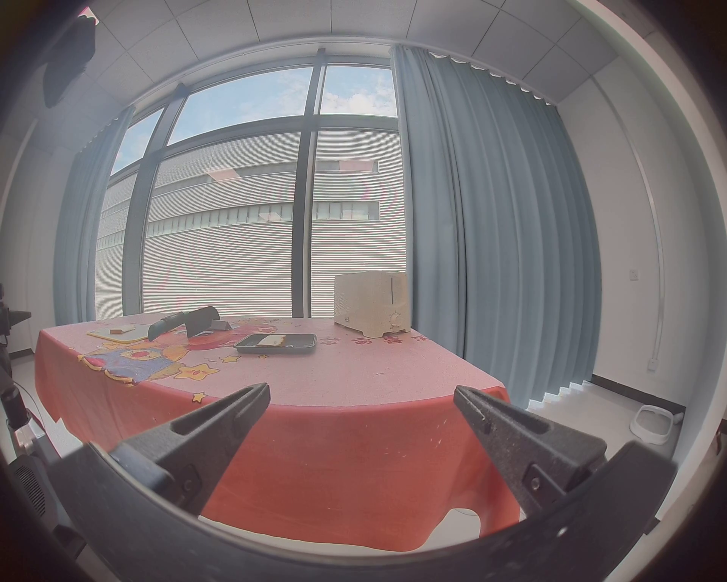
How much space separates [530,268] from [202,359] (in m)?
1.526

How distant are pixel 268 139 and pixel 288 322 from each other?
4.162 feet

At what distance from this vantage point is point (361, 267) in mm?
1102

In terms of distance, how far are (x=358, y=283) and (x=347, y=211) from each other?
726 millimetres

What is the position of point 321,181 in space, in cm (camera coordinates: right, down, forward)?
(-23.8, -65.7, 107.3)

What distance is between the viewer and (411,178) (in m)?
0.900

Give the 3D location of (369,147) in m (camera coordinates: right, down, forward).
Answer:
(0.054, -0.903, 1.075)

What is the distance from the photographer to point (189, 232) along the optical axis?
1064 mm

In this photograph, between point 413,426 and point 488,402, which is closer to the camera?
point 488,402

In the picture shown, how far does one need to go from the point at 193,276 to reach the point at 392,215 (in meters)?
1.343

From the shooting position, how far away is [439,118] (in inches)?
34.53

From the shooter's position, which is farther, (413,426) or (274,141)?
(274,141)

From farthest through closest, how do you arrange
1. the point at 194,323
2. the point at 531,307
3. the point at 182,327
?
the point at 531,307, the point at 182,327, the point at 194,323

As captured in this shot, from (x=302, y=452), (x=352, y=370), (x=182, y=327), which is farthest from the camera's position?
(x=182, y=327)

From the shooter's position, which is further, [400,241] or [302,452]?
[400,241]

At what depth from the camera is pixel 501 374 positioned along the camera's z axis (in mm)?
1016

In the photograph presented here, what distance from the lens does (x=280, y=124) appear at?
1.023m

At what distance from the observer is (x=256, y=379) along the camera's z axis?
0.234 m

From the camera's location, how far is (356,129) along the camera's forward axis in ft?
3.496

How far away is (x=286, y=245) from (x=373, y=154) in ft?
2.557

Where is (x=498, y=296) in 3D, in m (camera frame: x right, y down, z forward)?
(0.760, 0.028, 0.961)

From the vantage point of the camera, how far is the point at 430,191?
0.863 meters

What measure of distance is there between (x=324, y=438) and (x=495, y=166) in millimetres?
1476
